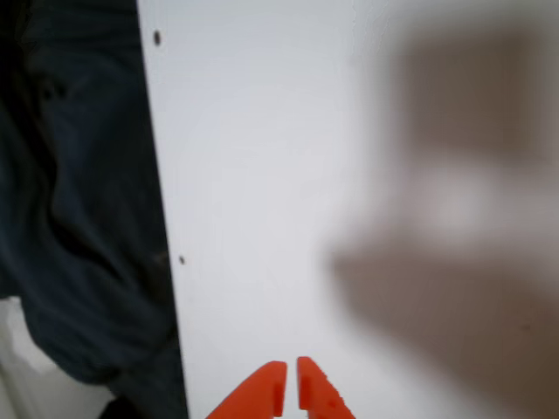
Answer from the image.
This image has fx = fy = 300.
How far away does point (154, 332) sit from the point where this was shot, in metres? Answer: Depth: 0.495 metres.
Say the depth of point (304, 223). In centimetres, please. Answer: Approximately 15.1 centimetres.
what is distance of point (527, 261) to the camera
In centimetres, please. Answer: 9.6 centimetres or so.
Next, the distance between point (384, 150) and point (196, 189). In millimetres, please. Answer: Best guess: 129 millimetres.
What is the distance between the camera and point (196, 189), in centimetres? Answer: Point (196, 189) sits about 20.3 centimetres away.
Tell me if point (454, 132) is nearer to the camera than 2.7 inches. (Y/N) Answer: N
